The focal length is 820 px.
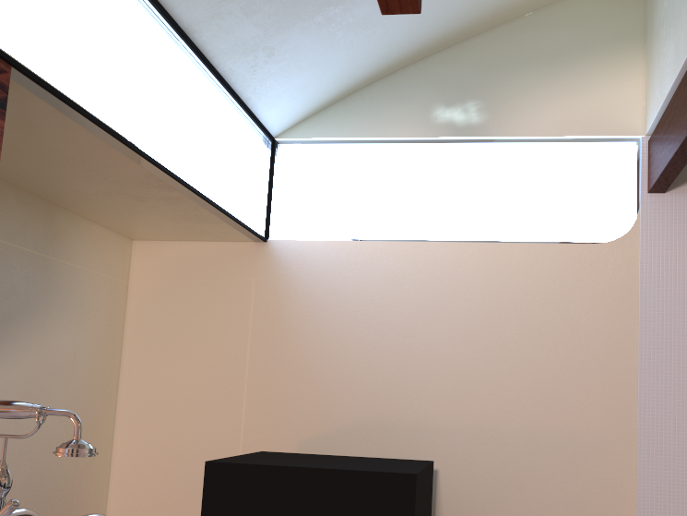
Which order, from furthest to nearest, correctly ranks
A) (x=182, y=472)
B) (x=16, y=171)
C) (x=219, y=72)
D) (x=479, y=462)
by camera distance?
(x=182, y=472), (x=479, y=462), (x=219, y=72), (x=16, y=171)

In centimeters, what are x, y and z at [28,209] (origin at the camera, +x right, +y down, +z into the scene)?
(-143, -22, 378)

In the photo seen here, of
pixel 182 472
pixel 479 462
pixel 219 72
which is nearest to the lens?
pixel 219 72

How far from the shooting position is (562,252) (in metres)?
4.31

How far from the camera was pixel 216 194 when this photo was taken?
3989mm

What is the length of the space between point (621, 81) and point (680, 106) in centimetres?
96

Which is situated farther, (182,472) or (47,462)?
(182,472)

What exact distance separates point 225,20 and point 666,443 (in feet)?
9.56

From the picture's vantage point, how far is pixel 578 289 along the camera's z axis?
4.26 meters

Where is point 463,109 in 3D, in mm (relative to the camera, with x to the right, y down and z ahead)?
(671, -826, 4613)

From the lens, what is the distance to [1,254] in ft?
11.7

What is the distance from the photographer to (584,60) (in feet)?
14.9

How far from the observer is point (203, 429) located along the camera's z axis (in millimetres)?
4500

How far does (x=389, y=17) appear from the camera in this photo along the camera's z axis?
416 cm

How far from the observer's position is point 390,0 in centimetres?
211

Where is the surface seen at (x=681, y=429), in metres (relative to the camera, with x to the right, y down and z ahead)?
(1.70, 0.86, 4.02)

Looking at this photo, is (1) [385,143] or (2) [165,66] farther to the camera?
(1) [385,143]

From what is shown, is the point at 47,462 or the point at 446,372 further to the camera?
the point at 446,372

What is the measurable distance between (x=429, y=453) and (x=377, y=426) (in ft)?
1.01

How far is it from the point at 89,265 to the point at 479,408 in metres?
2.17

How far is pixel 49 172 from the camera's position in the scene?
3410 millimetres

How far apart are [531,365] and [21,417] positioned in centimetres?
322

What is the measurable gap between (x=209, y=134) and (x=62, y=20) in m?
1.28
